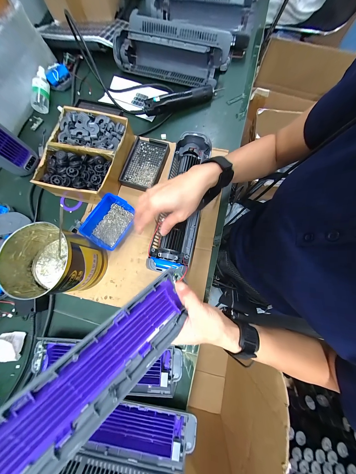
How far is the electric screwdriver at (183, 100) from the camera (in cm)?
44.9
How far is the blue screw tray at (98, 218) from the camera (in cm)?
36.2
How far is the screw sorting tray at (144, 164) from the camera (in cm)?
41.1
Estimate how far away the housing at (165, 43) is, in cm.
47.9
